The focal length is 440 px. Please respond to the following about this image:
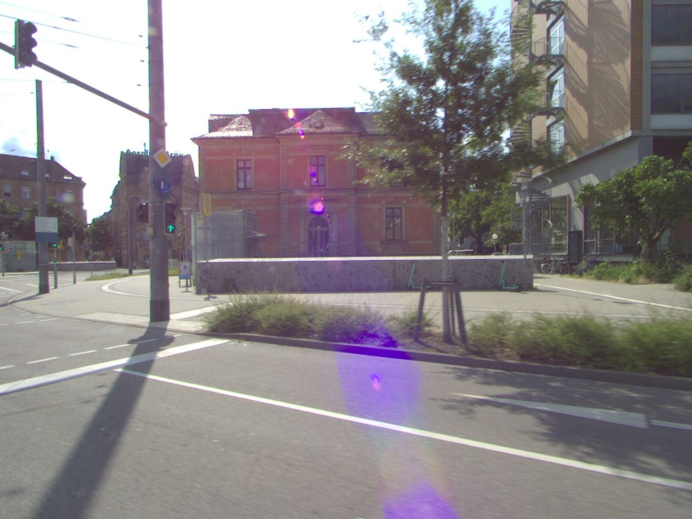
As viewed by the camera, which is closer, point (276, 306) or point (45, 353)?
point (45, 353)

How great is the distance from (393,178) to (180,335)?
566 cm

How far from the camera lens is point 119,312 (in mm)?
14138

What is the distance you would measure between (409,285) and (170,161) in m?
10.2

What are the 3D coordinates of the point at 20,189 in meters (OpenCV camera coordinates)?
(-57.52, -11.94, 77.53)

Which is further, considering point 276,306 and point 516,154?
point 276,306

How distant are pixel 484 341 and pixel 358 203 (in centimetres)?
2960

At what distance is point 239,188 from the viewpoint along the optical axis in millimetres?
37141

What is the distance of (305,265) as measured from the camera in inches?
751

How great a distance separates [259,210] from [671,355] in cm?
3323

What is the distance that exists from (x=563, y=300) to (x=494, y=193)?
7.77 meters

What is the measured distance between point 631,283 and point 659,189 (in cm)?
430

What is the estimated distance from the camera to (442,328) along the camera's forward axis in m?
9.35

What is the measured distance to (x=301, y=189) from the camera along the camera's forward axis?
35.9 meters

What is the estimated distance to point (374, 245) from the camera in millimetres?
36549

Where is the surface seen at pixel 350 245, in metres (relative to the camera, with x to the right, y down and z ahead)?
(0.33, -1.04, 35.75)

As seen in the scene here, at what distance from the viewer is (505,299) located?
1452 centimetres

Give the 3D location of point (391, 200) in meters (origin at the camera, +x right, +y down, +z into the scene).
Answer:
(3.70, -4.64, 36.48)

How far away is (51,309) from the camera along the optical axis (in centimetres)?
1528

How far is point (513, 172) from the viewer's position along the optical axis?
8102 millimetres

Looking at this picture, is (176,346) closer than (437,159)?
No

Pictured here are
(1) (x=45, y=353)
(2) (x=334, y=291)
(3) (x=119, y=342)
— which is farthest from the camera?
(2) (x=334, y=291)

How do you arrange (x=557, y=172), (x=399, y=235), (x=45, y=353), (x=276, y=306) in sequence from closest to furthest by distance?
(x=557, y=172) < (x=45, y=353) < (x=276, y=306) < (x=399, y=235)
